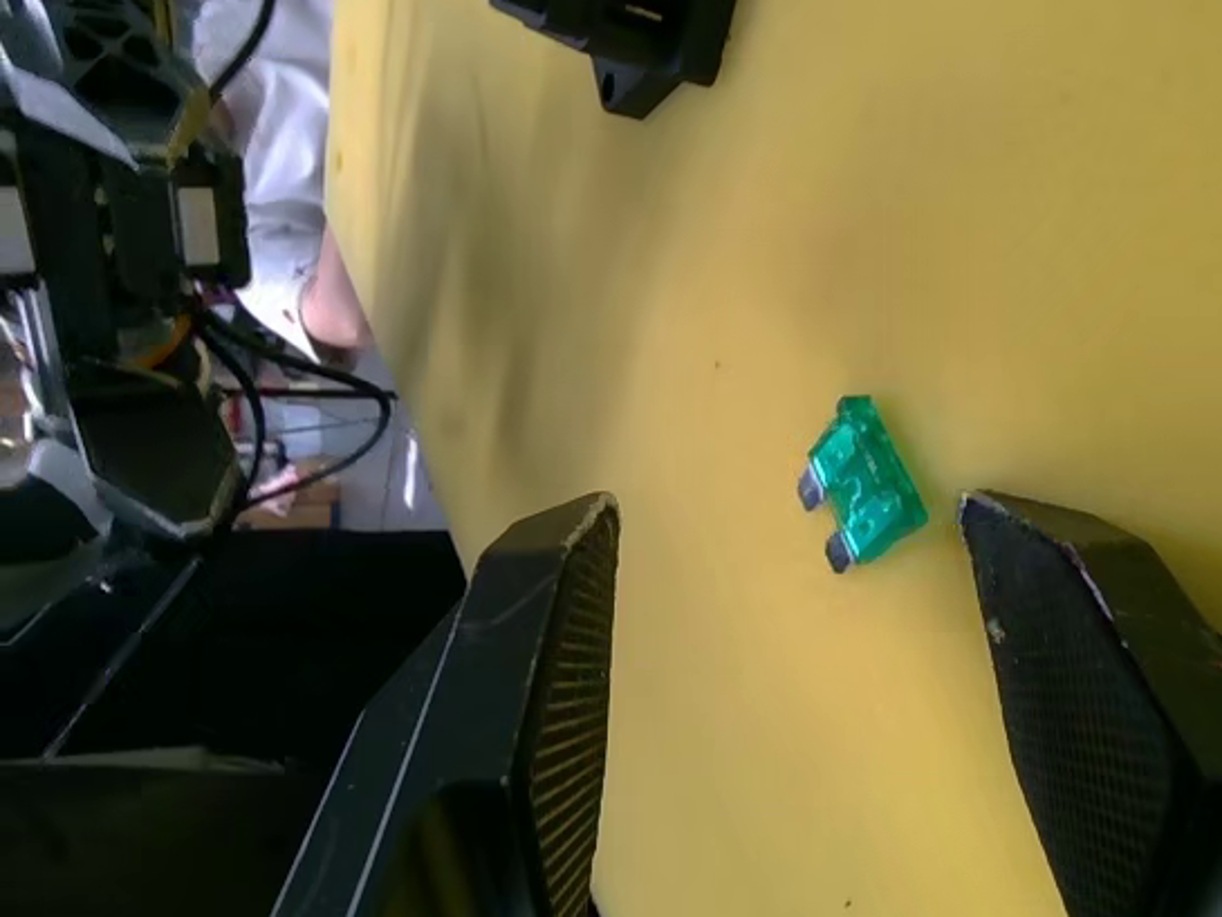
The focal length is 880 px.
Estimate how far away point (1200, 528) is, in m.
0.08
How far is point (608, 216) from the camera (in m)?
0.18
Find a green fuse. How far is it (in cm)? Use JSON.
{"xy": [866, 485], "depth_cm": 11.0}
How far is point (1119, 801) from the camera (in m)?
0.06
